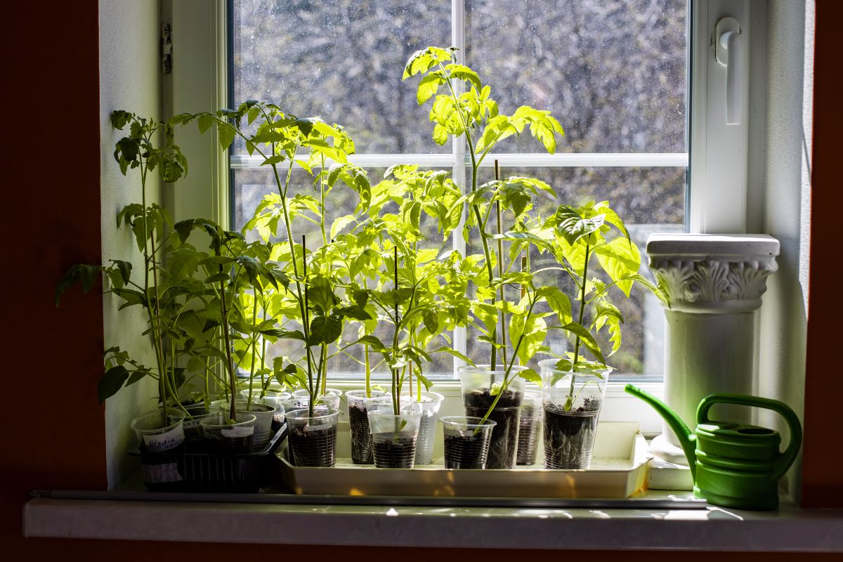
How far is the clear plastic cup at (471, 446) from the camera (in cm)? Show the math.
Edges: (441, 423), (495, 423)
Physical size: about 9.3 cm
Apparent size = 495 - 441 = 54 px
Focal length: about 770 px
Depth = focal length * physical size / apparent size = 770 * 9.3 / 54 = 132.6 cm
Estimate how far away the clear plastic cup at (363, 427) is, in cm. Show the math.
Edges: (363, 390), (363, 464)
Physical size: about 13.8 cm
Apparent size = 464 - 390 = 74 px
Depth = focal length * physical size / apparent size = 770 * 13.8 / 74 = 143.6 cm
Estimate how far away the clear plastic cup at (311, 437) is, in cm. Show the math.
Edges: (314, 406), (314, 467)
Physical size: about 10.6 cm
Apparent size = 467 - 406 = 61 px
Depth = focal length * physical size / apparent size = 770 * 10.6 / 61 = 133.8 cm
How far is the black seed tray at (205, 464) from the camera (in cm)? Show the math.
Edges: (140, 461), (287, 434)
Physical size: about 25.5 cm
Apparent size = sqrt((287 - 140)^2 + (461 - 434)^2) = 149 px
Depth = focal length * physical size / apparent size = 770 * 25.5 / 149 = 131.8 cm
